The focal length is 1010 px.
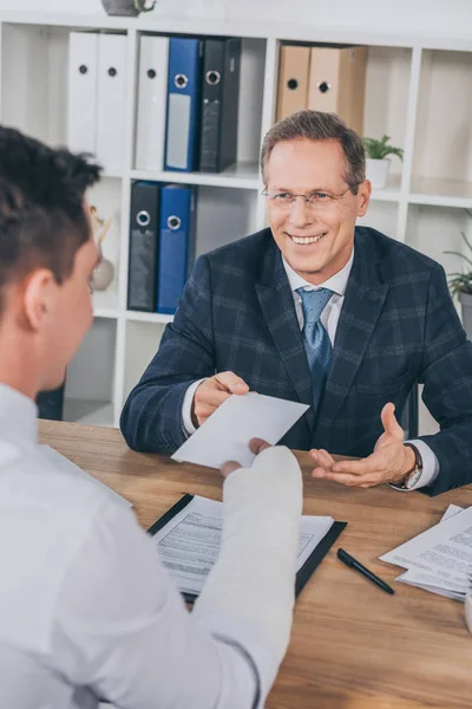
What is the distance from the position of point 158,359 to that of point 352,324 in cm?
39

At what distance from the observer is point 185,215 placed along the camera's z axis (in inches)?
118

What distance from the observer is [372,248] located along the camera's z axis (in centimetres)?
216

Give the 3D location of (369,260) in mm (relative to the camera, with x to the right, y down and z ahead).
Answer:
(282, -197, 2119)

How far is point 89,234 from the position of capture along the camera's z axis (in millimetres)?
937

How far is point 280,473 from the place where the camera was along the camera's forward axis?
1196mm

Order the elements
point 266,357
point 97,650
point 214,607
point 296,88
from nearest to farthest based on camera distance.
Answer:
point 97,650
point 214,607
point 266,357
point 296,88

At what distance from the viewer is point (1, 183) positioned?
850mm

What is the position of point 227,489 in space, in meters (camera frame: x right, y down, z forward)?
(-0.01, 0.16, 1.17)

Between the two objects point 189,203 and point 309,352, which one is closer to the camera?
point 309,352

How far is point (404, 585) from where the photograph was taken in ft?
4.30

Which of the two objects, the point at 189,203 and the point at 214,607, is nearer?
the point at 214,607

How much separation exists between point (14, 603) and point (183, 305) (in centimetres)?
131

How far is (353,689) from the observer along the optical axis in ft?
3.52

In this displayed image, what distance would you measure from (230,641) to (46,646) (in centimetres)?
20

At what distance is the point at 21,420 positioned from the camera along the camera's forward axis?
2.90 feet

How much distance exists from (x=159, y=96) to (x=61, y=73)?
0.51m

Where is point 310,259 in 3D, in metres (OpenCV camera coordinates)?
(0.15, -0.19, 2.02)

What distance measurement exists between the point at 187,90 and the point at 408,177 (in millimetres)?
678

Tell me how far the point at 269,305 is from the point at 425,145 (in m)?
1.31

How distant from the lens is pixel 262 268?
2.11 metres

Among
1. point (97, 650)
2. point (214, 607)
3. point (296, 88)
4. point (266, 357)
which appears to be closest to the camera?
point (97, 650)

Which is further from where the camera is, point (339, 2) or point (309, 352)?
point (339, 2)
